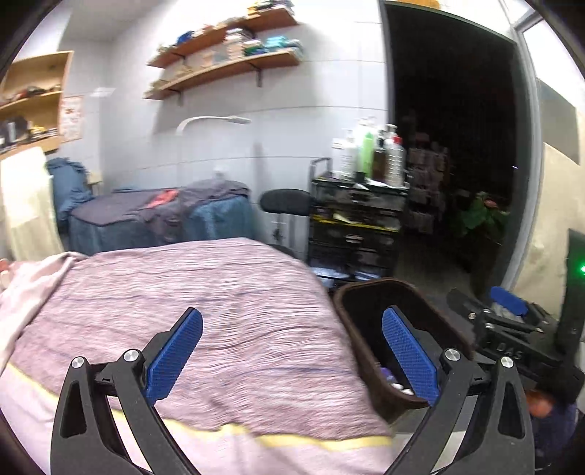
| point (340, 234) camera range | 0.807 m |
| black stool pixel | (289, 203) |
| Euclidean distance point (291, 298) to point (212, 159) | 1.364 m |
